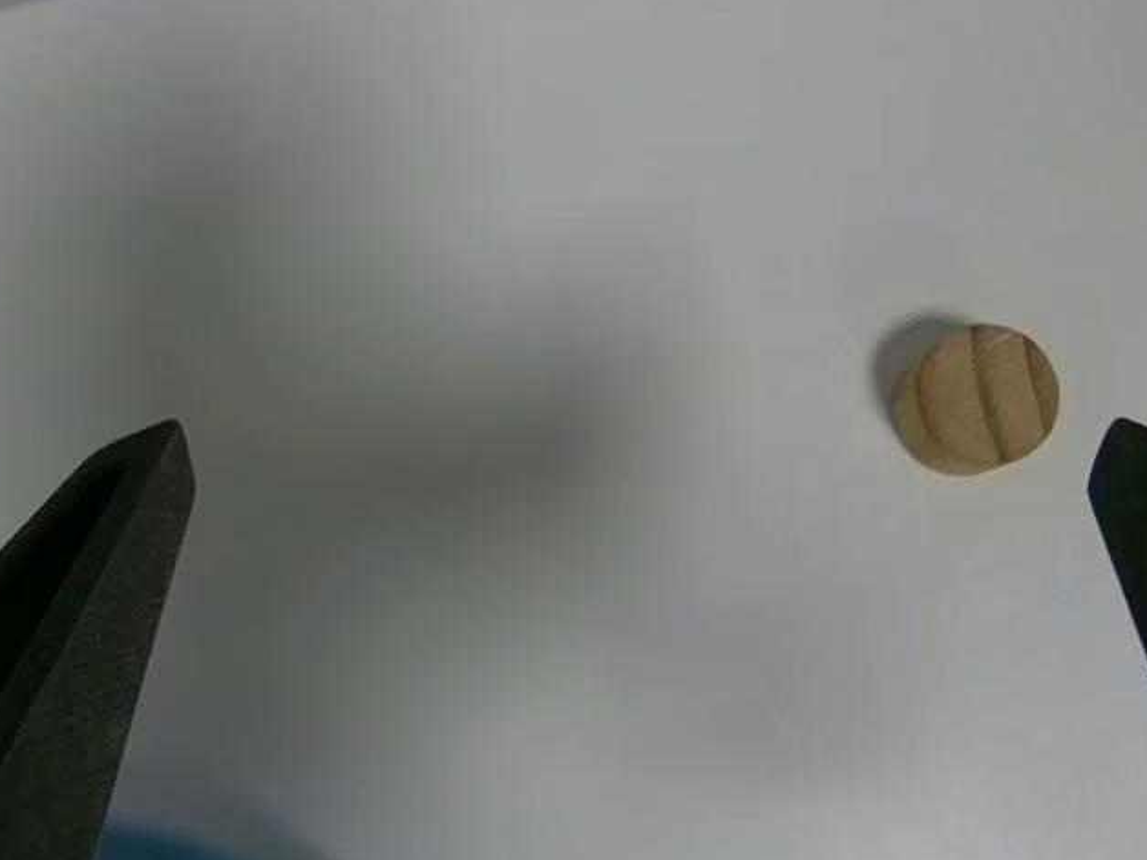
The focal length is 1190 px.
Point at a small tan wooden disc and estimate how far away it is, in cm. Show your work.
Pixel: (976, 398)
Edges: (917, 459), (1038, 348)
Size in pixels = sqrt((1038 - 917)**2 + (459 - 348)**2) = 164 px
Real size ~ 3.5 cm
Distance = focal length * real size / size in pixels = 1190 * 3.5 / 164 = 25.4 cm
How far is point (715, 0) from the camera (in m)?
0.300
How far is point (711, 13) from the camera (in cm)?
29.9
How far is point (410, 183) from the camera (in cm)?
29.8
